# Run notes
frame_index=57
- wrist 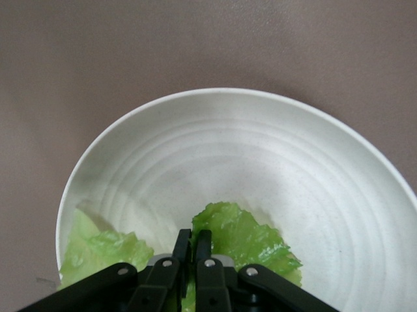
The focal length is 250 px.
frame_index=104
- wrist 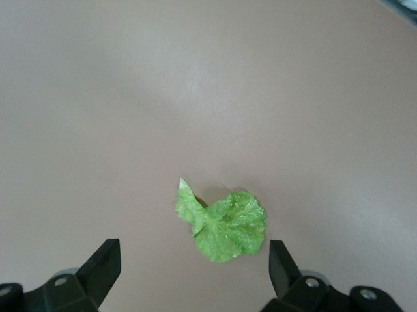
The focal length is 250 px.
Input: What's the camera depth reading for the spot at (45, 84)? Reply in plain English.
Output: The distance from the camera to the spot at (45, 84) is 0.458 meters.
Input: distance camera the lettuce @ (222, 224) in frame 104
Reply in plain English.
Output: The distance from the camera to the lettuce @ (222, 224) in frame 104 is 0.416 meters.
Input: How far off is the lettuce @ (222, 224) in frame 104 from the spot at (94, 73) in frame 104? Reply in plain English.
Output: distance from the spot at (94, 73) in frame 104 to the lettuce @ (222, 224) in frame 104 is roughly 0.343 meters
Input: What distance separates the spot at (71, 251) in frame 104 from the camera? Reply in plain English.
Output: The distance between the lens and the spot at (71, 251) in frame 104 is 0.474 meters.
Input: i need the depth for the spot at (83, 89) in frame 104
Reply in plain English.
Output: From where the picture was taken, the spot at (83, 89) in frame 104 is about 0.447 meters away.
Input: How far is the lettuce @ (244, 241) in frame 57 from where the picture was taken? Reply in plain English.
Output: The lettuce @ (244, 241) in frame 57 appears at a camera distance of 0.152 meters.
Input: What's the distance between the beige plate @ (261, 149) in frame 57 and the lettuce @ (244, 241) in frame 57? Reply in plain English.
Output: The distance from the beige plate @ (261, 149) in frame 57 to the lettuce @ (244, 241) in frame 57 is 0.056 meters.
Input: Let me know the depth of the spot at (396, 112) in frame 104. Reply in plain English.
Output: The depth at the spot at (396, 112) in frame 104 is 0.368 meters.
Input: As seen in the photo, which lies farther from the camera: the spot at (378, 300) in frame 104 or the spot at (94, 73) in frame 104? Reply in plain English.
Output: Depth comparison of the spot at (378, 300) in frame 104 and the spot at (94, 73) in frame 104: the farther is the spot at (94, 73) in frame 104.
